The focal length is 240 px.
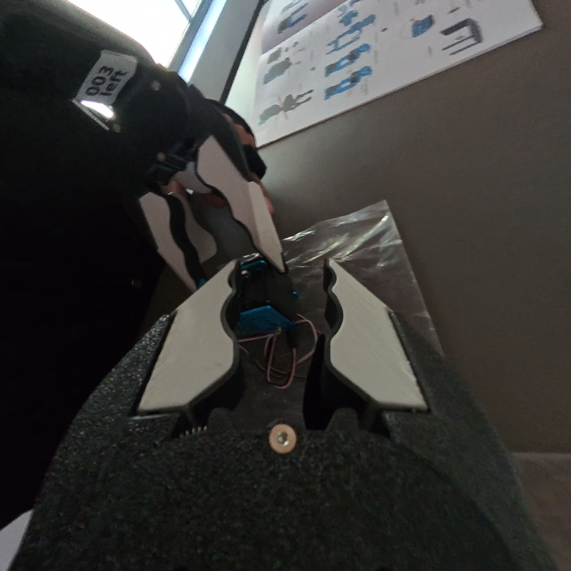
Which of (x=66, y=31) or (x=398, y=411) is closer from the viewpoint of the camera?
(x=398, y=411)

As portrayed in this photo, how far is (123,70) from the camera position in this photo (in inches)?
5.85

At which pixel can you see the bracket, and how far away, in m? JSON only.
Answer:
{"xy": [262, 321], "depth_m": 0.168}

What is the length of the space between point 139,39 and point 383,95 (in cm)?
247.9

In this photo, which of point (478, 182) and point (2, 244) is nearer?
point (478, 182)

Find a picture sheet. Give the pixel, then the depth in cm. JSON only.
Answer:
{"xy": [370, 55], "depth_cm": 26.7}

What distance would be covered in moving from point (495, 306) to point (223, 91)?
271.3 cm

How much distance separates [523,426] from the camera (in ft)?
0.389

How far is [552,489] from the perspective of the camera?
108mm

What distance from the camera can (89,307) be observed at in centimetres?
24.6

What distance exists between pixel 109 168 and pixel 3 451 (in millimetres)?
270

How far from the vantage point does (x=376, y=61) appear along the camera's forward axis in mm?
260

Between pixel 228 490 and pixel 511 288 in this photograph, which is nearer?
pixel 228 490

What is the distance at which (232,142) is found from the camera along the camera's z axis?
0.155 meters

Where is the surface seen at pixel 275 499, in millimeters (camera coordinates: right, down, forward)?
(-2, 38, 43)

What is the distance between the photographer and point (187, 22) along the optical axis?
2.075m

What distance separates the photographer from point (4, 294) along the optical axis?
0.635 feet

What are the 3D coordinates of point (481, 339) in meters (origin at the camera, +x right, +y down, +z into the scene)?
(0.113, 0.031, 0.138)

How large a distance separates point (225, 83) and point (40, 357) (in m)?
2.697
